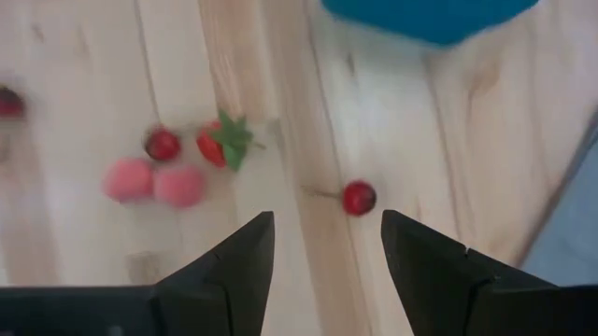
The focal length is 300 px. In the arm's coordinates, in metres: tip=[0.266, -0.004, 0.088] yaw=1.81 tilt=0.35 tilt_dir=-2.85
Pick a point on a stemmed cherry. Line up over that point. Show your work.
Stemmed cherry: pixel (360, 198)
Where the gripper would land: (317, 194)
Gap right in the image ≈ 0.028 m
Gap up in the image ≈ -0.001 m
Image right, in the arm's axes = (cos(yaw), sin(yaw)) = (cos(1.81), sin(1.81)) = (-0.237, 0.972)
Image up, in the arm's axes = (-sin(yaw), cos(yaw)) = (-0.972, -0.237)
Move = gap right × image right + gap up × image up = 0.028 × (-0.237, 0.972) + (-0.001) × (-0.972, -0.237) = (-0.006, 0.027) m
Target = tip + move = (0.266, -0.004) + (-0.006, 0.027) = (0.260, 0.023) m
Distance to move = √((-0.006)² + 0.027²) = 0.028 m
Already lined up (within 0.02 m)? 0.028 ≥ 0.02, so no
